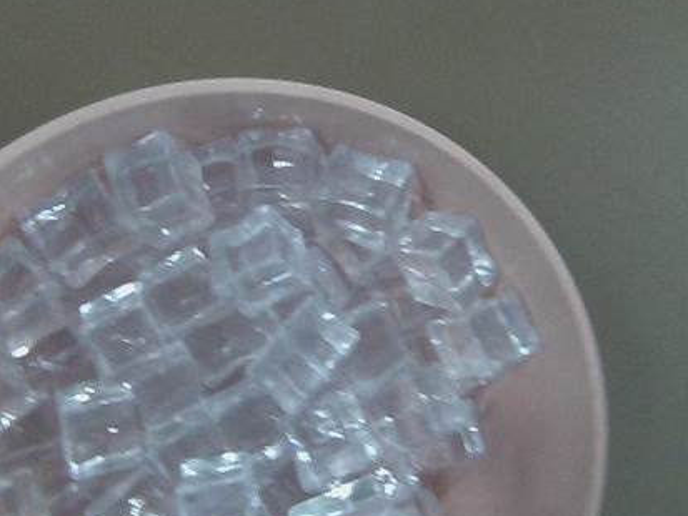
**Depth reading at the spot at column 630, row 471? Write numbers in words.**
Three hundred thirty-four millimetres

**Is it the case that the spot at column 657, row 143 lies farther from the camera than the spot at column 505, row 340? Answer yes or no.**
Yes

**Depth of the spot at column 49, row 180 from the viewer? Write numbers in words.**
Two hundred three millimetres

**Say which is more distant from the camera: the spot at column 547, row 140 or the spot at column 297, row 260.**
The spot at column 547, row 140

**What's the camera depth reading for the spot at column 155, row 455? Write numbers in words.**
Two hundred twenty-six millimetres

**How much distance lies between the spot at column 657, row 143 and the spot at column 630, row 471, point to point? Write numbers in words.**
One hundred thirty-eight millimetres

